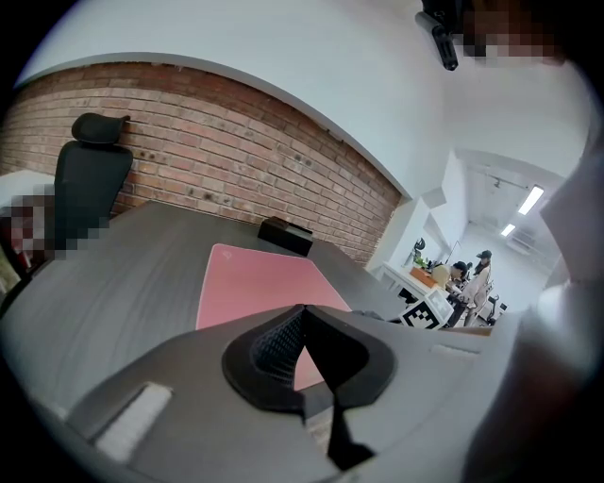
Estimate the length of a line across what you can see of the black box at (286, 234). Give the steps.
Actual size ~ 24.7 cm
Opposite edges: (261, 224), (311, 245)
Size in the image = sqrt((311 - 261)**2 + (245 - 224)**2) = 54 px
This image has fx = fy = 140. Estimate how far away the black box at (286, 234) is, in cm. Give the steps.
Depth = focal length * actual size / size in the image = 140 * 24.7 / 54 = 64.0 cm
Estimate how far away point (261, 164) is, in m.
0.672
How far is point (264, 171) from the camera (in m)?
0.692
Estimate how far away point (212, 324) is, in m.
0.201
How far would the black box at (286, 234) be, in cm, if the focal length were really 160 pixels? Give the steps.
Depth = focal length * actual size / size in the image = 160 * 24.7 / 54 = 73.2 cm
